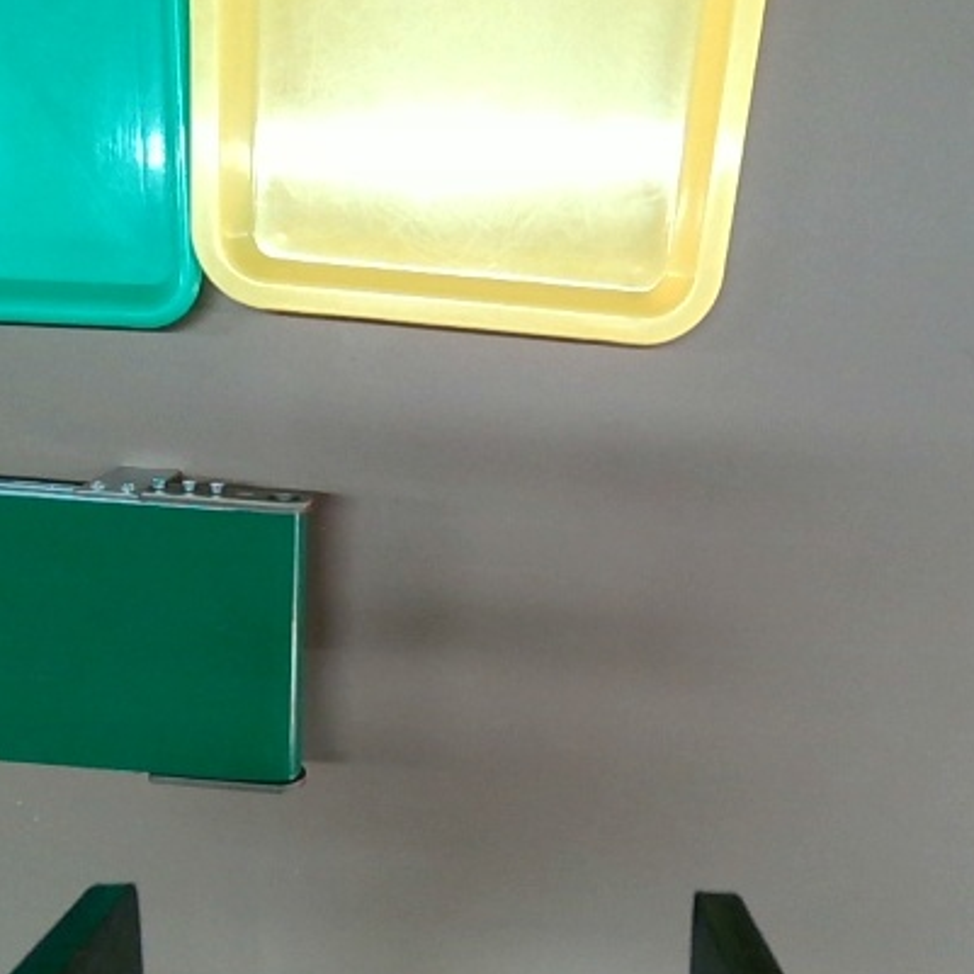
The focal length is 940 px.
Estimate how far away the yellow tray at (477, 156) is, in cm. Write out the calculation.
True size ≈ 26.6 cm
Edge pixels: (193, 165), (739, 165)
Size in the image = 739 - 193 = 546 px
Distance from the camera = focal length · true size / size in the image = 940 · 26.6 / 546 = 45.8 cm
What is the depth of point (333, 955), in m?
0.62
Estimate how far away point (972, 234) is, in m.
0.48
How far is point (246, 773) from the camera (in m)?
0.51
